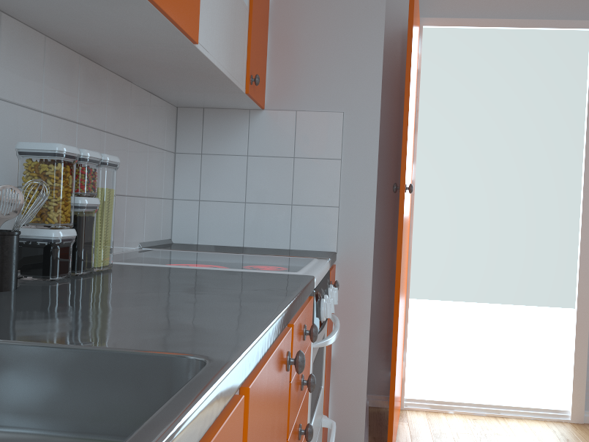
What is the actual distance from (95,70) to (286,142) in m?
0.90

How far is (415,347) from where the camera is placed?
10406 millimetres

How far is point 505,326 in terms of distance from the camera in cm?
1279

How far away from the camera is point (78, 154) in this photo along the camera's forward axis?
1298mm

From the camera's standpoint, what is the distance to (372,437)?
296cm

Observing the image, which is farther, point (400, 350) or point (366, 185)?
point (400, 350)

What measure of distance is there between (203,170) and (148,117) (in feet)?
1.23

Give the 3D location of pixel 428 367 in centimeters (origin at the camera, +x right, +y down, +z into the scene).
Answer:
(187, 205, 904)

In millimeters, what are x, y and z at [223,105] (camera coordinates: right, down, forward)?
(-274, -448, 2510)

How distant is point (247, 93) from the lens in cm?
223

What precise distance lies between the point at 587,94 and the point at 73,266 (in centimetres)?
285

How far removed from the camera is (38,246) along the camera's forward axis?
4.04 ft

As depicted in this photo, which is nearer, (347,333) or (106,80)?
(106,80)

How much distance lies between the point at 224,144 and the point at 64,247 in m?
1.38

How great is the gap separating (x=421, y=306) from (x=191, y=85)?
1354cm

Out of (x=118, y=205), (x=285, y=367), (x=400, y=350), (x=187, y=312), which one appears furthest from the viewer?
(x=400, y=350)

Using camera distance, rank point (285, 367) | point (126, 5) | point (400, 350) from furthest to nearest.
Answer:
point (400, 350)
point (126, 5)
point (285, 367)

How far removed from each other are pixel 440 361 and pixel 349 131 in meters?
7.55

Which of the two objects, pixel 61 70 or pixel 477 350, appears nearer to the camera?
pixel 61 70

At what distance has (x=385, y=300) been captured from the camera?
11.3ft

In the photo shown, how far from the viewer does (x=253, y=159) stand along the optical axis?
102 inches

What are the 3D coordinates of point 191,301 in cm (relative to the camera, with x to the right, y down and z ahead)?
(-17, 13, 105)

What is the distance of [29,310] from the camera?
0.90 meters
